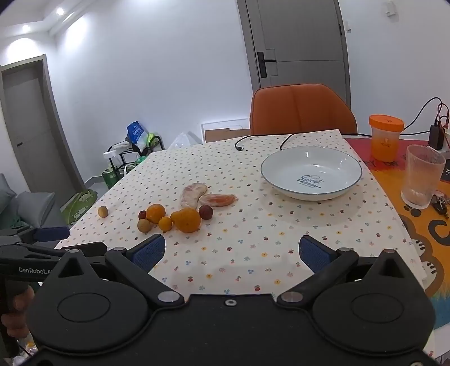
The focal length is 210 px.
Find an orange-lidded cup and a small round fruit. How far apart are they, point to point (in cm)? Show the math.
Orange-lidded cup: pixel (386, 127), depth ≈ 39.7 cm
Small round fruit: pixel (157, 211), depth ≈ 37.7 cm
Offset in the image plane ≈ 55.5 cm
Depth offset = 39.7 − 37.7 = 2.0 cm
Total distance = √(offset in the image plane² + depth offset²) = √(55.5² + 2.0²) = 55.5 cm
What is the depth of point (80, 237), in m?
0.38
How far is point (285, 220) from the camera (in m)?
0.34
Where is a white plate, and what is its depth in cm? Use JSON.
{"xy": [306, 173], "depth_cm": 44.7}
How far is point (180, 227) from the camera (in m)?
0.34
